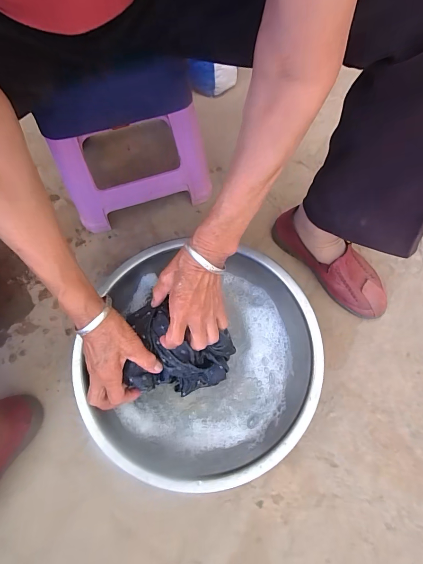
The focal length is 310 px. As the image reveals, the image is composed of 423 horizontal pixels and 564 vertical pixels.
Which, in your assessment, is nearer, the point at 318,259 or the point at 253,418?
the point at 253,418

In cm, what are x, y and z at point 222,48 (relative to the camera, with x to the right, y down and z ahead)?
(1.3, -27.0, 36.2)

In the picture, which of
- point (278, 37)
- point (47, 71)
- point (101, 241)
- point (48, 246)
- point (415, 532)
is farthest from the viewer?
point (101, 241)

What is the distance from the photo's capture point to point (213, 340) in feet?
1.316

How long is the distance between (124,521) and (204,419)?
0.606 feet

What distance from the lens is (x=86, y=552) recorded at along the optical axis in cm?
45.0

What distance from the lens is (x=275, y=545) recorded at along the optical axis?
17.56 inches

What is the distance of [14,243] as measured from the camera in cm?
31.6

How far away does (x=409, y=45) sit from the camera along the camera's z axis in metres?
0.256

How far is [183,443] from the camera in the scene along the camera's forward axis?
0.481m

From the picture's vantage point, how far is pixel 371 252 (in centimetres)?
60.5

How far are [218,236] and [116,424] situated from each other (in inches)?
12.25

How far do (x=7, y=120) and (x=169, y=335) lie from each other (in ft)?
0.875

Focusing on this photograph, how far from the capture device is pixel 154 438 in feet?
1.571

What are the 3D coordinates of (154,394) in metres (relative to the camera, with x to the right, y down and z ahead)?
(-0.091, 0.179, 0.500)

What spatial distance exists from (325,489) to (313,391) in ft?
0.575

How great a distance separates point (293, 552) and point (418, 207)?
49.6 cm

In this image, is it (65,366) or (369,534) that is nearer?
(369,534)

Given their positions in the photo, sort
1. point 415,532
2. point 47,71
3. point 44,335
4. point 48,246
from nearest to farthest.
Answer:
point 48,246, point 47,71, point 415,532, point 44,335

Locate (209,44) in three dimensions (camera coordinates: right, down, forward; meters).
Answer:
(-0.002, -0.273, 0.360)

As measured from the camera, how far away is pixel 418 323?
22.02 inches

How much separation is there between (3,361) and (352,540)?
0.621m
